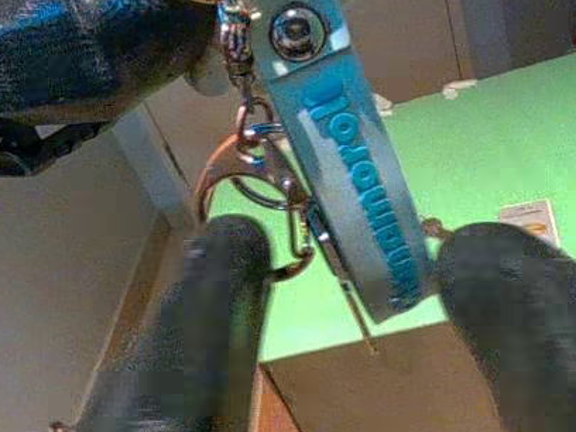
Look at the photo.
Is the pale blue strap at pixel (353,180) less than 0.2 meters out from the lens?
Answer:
Yes
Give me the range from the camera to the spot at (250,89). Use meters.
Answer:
0.099 meters
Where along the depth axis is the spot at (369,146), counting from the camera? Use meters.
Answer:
0.096 meters
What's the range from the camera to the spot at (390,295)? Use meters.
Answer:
0.106 meters
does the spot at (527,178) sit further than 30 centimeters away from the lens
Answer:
Yes
